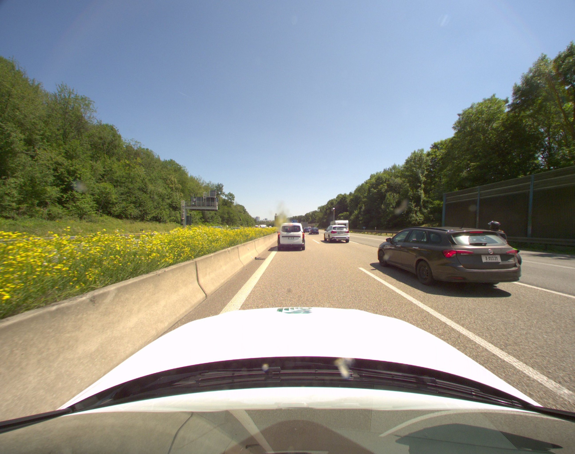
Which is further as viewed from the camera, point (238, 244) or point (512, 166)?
point (512, 166)

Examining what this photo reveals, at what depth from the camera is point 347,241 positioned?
65.4 feet

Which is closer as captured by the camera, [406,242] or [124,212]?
[406,242]

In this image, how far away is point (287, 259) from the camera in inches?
388

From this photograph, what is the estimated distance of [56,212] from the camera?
2738 centimetres

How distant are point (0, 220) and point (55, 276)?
34.5 metres

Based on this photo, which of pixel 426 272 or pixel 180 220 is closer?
pixel 426 272

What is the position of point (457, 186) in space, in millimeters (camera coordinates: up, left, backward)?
(4380, -18714, -24219)

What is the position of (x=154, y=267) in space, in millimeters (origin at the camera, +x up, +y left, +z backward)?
(-657, 2179, -3409)

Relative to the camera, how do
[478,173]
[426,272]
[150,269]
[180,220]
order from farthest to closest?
[180,220] → [478,173] → [426,272] → [150,269]

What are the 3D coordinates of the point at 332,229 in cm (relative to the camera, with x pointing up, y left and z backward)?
(-35, -378, -1973)

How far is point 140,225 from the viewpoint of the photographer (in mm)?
39705

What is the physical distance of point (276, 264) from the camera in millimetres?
8792

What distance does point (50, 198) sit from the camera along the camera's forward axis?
2722cm

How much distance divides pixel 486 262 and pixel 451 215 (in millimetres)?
20869

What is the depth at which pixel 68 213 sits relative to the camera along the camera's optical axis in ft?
104

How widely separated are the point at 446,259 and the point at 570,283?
3.84 m

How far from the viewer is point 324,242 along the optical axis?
20271 millimetres

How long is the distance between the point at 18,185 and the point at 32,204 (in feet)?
8.34

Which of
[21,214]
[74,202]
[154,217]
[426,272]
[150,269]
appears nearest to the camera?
[150,269]

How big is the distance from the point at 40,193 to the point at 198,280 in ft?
119

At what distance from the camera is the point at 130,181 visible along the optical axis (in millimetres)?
43559

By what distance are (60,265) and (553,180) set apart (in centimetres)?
2139
